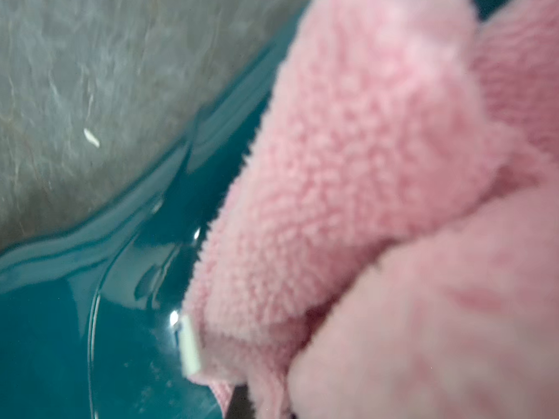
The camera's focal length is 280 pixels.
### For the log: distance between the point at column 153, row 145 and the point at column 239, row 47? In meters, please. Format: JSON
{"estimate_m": 0.048}

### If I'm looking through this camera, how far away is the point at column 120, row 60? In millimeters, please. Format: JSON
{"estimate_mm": 105}

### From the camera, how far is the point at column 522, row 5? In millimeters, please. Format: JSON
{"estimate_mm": 64}

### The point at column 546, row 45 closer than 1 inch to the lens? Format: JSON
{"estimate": false}

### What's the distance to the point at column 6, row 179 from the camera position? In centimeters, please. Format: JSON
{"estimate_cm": 13.6}

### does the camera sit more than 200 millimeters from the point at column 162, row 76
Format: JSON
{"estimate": false}

